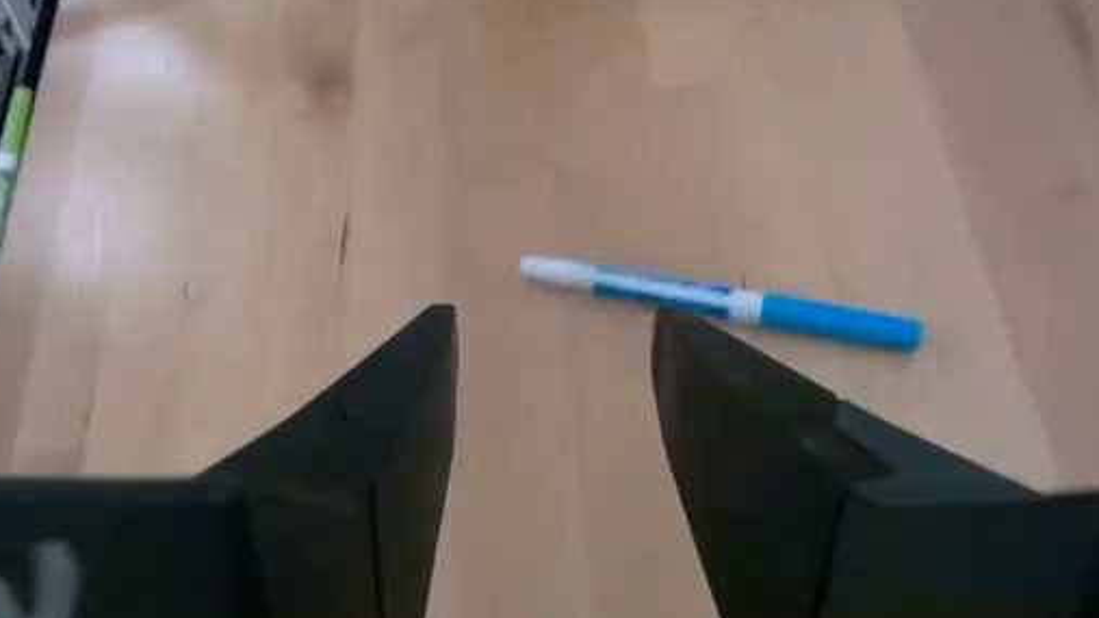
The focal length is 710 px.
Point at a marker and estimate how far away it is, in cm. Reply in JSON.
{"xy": [781, 313], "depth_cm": 23.5}
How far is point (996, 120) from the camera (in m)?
0.241
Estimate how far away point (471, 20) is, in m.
0.338
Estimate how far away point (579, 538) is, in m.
0.239
